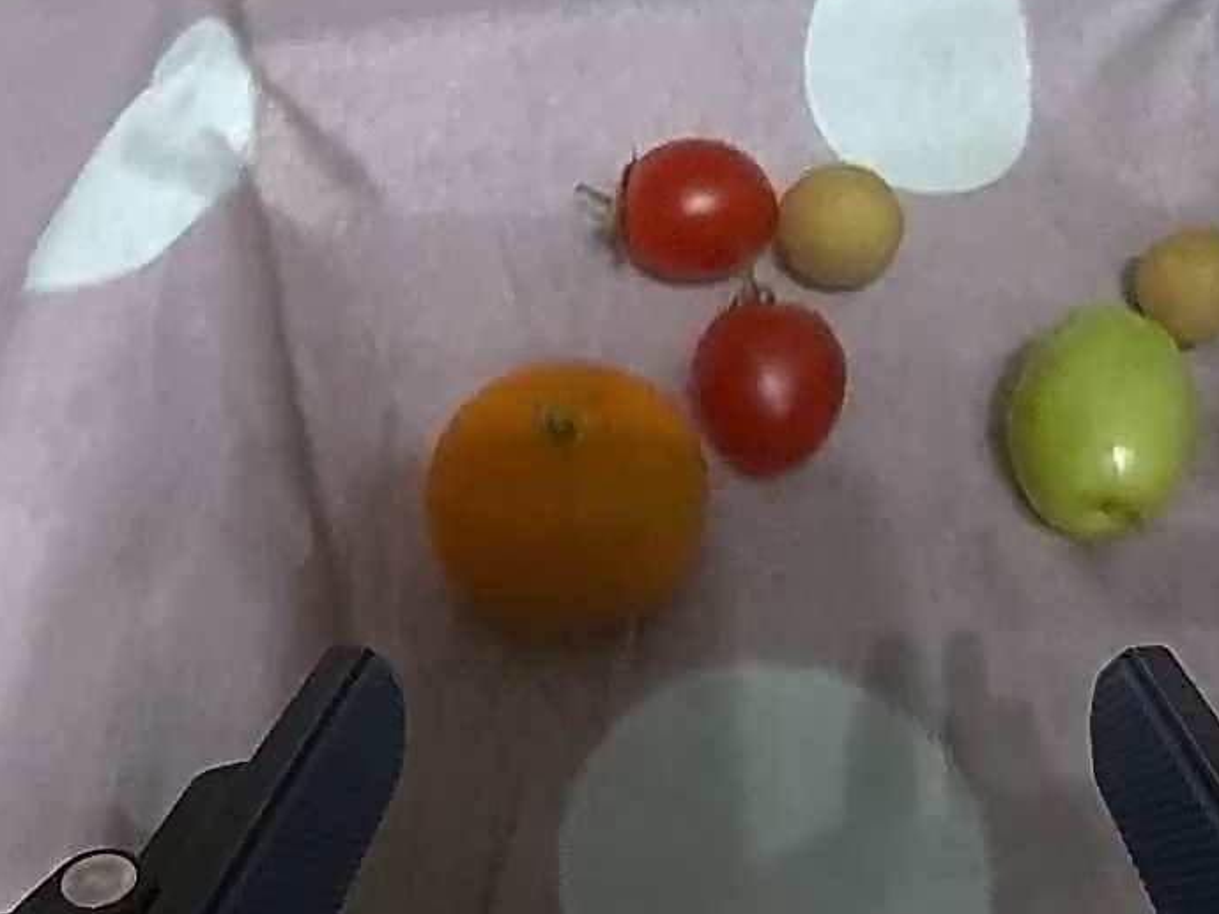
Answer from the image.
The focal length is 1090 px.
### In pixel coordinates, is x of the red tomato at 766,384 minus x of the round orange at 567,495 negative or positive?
positive

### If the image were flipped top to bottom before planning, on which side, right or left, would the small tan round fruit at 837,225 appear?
right

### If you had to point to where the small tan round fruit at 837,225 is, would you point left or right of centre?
right

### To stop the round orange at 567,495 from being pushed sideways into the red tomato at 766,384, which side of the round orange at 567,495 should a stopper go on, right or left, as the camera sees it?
right

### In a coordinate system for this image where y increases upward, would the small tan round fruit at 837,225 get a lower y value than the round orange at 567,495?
no

